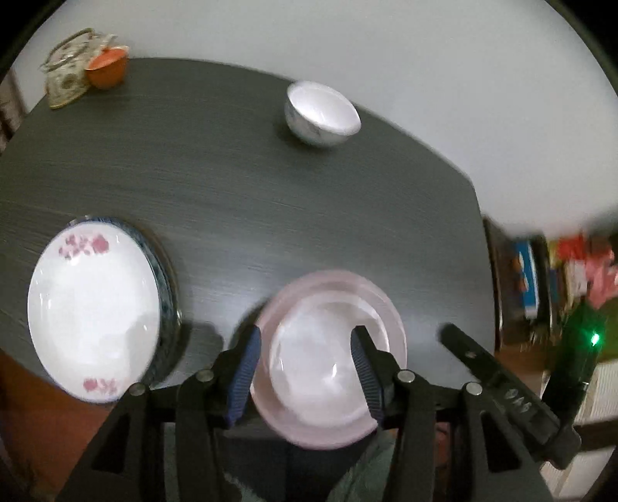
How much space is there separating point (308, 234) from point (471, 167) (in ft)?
1.843

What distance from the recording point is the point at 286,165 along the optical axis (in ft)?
0.990

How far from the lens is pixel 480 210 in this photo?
26.49 inches

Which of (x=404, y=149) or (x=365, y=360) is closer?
(x=365, y=360)

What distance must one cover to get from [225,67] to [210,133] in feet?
0.671

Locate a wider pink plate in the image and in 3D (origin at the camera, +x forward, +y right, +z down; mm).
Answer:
[390, 320], at (202, 76, 49)

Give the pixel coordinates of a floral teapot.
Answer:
(65, 82)

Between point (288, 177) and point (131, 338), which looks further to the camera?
point (288, 177)

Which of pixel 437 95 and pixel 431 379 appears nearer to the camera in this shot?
pixel 431 379

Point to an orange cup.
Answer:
[106,70]

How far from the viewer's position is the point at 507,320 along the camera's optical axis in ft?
1.967

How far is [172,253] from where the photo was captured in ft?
0.711

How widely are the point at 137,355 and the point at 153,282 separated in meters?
0.068

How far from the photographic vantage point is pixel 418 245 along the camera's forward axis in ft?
1.192

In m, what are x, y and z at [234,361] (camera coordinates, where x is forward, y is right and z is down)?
(0.086, -0.029, 0.038)

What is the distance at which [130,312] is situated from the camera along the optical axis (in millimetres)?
170

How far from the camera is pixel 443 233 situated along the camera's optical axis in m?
0.408

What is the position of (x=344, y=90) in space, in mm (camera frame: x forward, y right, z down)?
(380, 77, -353)

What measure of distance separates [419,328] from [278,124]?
0.375 m

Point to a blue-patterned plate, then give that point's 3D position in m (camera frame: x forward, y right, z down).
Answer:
(165,277), at (0.185, -0.126, 0.011)

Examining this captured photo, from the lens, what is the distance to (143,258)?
17.2cm

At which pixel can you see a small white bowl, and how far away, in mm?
(320, 113), 326 mm
